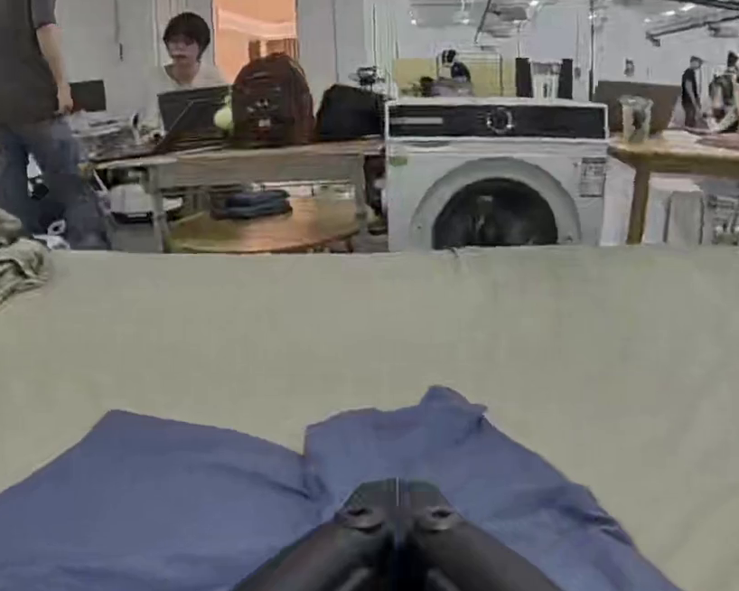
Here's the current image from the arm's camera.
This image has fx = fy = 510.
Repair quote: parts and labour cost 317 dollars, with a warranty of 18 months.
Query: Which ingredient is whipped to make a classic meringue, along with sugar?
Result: Egg whites
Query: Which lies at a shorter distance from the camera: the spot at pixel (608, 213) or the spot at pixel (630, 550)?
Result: The spot at pixel (630, 550).
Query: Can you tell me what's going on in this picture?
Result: A robot gripper is over blue fabric on a pale covered surface, with a washing machine, tables and several people in the room behind.
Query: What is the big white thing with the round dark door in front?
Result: A washing machine
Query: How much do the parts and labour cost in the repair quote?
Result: The parts and labour cost 317 dollars.
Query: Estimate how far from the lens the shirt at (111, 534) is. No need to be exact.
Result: ~330 millimetres.
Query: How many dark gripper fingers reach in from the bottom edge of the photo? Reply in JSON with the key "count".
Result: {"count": 2}
